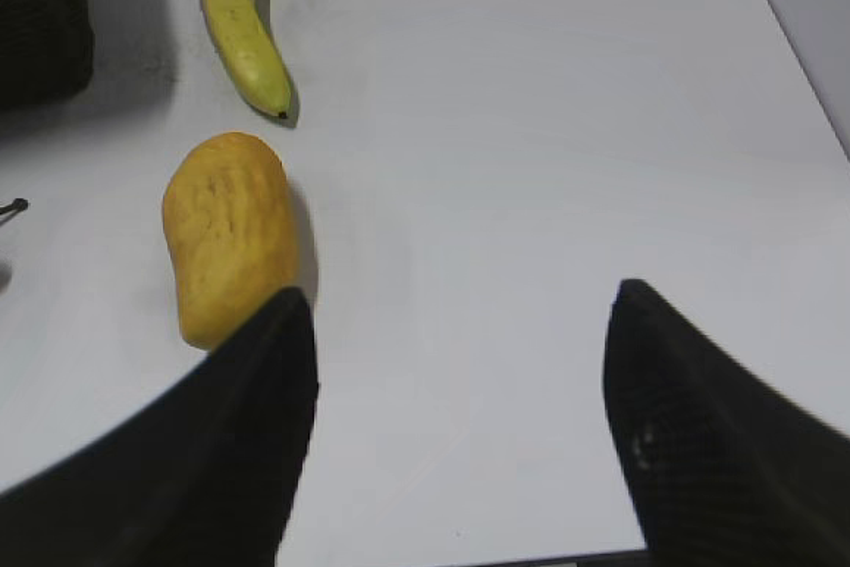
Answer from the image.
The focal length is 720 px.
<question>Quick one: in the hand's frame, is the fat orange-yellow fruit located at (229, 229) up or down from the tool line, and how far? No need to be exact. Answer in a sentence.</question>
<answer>The up/down offset of the fat orange-yellow fruit located at (229, 229) from the tool axis, in gripper coordinates, is 8 centimetres down.</answer>
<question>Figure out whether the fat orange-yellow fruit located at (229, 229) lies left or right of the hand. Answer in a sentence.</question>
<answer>To center on the fat orange-yellow fruit located at (229, 229), the arm must translate left.</answer>
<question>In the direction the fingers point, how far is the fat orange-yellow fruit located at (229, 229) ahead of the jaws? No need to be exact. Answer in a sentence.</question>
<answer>The axial distance from the jaws to the fat orange-yellow fruit located at (229, 229) is 20 centimetres.</answer>
